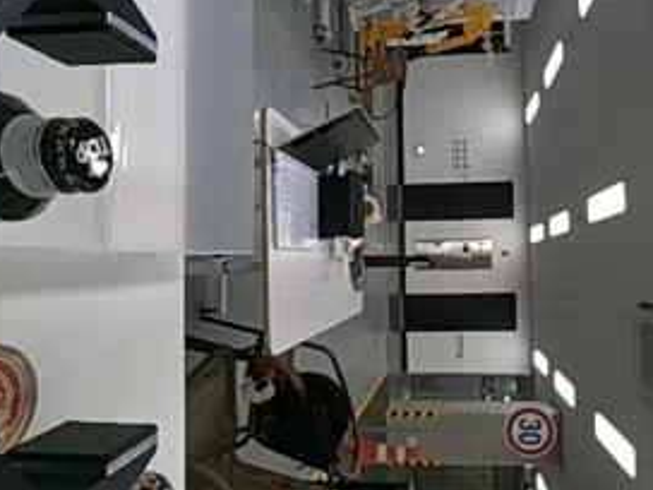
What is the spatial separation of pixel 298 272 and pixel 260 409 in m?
0.630

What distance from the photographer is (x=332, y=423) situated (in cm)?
175.0

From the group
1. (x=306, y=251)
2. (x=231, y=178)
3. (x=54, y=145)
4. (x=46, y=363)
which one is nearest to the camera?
(x=54, y=145)

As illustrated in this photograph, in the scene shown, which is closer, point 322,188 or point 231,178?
point 231,178

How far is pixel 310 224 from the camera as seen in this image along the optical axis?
5.107 feet

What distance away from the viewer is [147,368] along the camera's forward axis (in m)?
0.570

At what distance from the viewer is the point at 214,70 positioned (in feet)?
2.138

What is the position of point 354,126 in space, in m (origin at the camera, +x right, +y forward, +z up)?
(0.074, 1.345, 0.307)

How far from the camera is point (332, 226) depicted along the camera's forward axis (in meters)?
1.611

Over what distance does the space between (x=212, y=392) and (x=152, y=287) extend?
106.4 cm

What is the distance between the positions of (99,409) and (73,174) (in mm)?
301

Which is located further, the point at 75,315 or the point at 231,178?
the point at 231,178

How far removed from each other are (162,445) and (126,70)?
0.390m

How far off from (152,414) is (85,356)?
128 millimetres

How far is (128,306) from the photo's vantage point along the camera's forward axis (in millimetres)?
540

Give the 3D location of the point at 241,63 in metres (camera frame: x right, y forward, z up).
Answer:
(-0.101, 0.650, 0.220)

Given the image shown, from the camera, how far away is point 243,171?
644 mm

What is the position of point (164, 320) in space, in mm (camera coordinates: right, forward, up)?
(-174, 603, -83)

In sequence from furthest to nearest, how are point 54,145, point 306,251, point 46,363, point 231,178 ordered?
point 306,251 > point 231,178 > point 46,363 > point 54,145

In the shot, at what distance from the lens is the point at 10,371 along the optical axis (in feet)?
1.182

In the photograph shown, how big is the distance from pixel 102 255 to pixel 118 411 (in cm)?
14.9

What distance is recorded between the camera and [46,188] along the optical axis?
0.897ft
